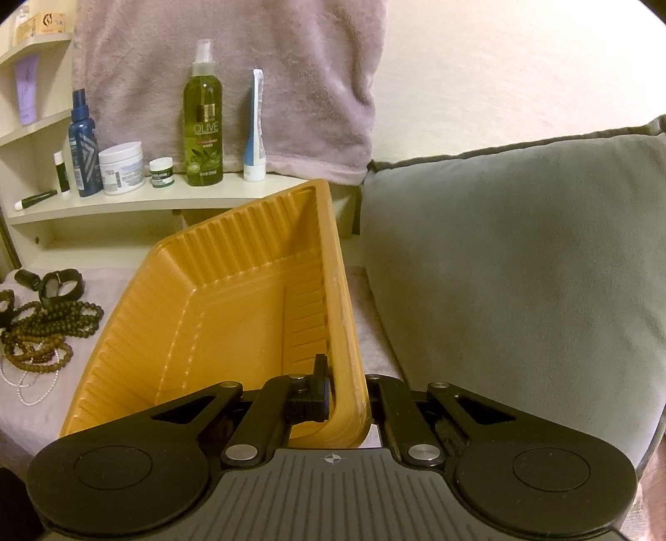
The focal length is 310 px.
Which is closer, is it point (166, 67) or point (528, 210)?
point (528, 210)

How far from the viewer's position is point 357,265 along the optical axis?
388 mm

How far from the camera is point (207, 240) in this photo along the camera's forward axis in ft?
0.901

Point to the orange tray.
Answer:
(200, 333)

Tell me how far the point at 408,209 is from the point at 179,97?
0.305m

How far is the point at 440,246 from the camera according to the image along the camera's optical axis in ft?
0.747

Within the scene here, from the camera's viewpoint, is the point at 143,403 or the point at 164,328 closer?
the point at 143,403

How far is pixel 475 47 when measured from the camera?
0.310 metres

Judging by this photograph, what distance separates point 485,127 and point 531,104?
0.341 ft

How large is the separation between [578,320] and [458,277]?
0.093 m

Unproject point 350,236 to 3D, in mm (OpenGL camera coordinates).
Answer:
(23, 74, -444)

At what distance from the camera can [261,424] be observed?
6.7cm

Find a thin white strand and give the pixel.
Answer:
(22,385)

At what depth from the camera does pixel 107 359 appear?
167mm

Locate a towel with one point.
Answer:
[233,75]

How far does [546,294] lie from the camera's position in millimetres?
158

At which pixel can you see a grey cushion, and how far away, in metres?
[520, 271], 0.173 metres

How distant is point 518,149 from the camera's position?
20.2cm

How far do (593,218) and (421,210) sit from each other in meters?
0.146

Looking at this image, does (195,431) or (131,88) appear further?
(131,88)

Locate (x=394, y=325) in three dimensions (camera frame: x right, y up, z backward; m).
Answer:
(0.054, -0.034, -0.273)
